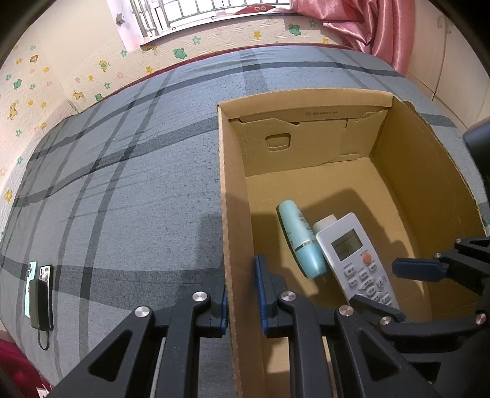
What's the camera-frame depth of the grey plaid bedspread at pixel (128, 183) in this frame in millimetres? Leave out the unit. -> 299
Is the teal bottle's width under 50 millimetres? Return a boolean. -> true
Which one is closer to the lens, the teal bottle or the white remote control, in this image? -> white remote control
